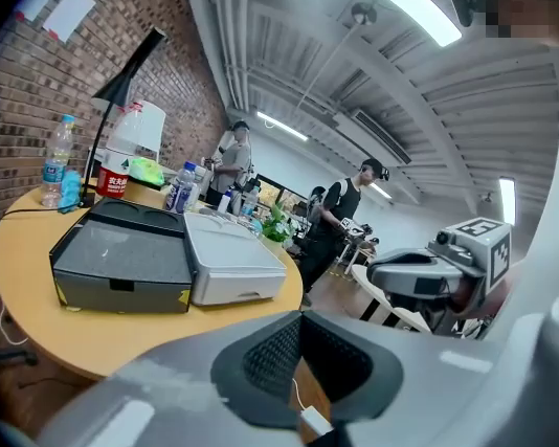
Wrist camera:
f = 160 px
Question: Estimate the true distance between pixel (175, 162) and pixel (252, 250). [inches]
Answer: My estimate is 120.2 in.

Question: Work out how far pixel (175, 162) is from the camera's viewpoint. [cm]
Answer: Roughly 253.9 cm from the viewpoint.

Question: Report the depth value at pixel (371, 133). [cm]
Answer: Maybe 229.6 cm.

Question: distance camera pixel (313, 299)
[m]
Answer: It's 1.940 m away.

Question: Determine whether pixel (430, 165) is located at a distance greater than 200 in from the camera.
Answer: Nope.

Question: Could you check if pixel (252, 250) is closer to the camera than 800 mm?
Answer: Yep.

